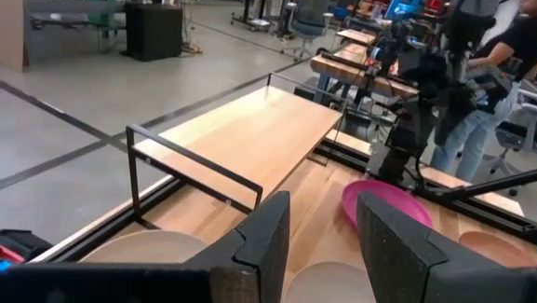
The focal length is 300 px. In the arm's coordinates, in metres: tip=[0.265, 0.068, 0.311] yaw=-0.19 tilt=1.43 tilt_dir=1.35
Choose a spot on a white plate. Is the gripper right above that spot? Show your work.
White plate: pixel (150, 246)
Spot straight below the gripper: below the picture
Gap right in the picture ≈ -0.164 m
Gap up in the picture ≈ 0.229 m
Picture right, in the arm's axes = (cos(yaw), sin(yaw)) = (cos(-0.19), sin(-0.19)) = (0.982, -0.189)
Picture up, in the arm's axes = (-sin(yaw), cos(yaw)) = (0.189, 0.982)
Move = gap right × picture right + gap up × picture up = -0.164 × (0.982, -0.189) + 0.229 × (0.189, 0.982) = (-0.118, 0.256) m
Goal = tip + move = (0.265, 0.068) + (-0.118, 0.256) = (0.147, 0.324) m
Distance to move = √((-0.118)² + 0.256²) = 0.282 m
Lined up (within 0.02 m)? 0.282 ≥ 0.02, so no
